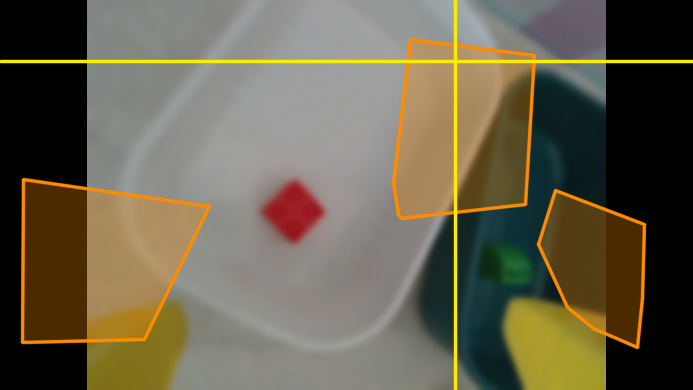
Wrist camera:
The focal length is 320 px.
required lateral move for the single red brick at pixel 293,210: left
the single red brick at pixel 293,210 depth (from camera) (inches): 8.6
